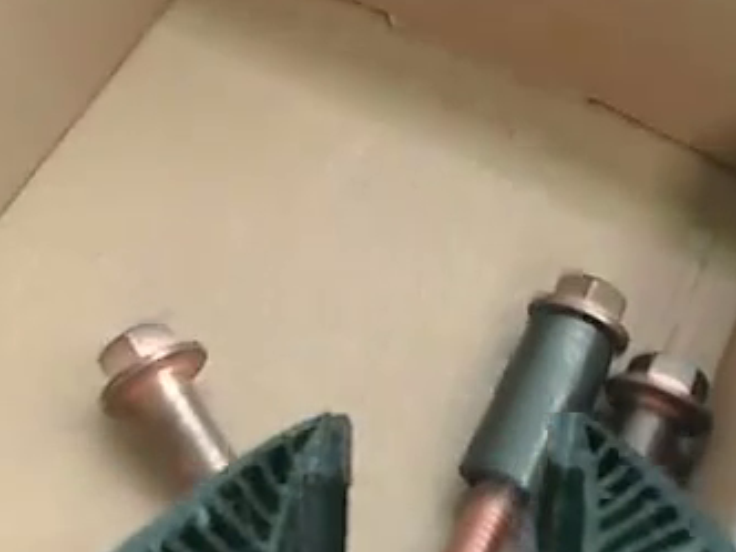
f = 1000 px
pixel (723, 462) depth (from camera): 162 millimeters
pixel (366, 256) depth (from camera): 211 millimeters
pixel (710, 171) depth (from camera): 218 millimeters
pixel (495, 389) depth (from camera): 198 millimeters
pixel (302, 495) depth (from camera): 111 millimeters
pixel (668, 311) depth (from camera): 205 millimeters
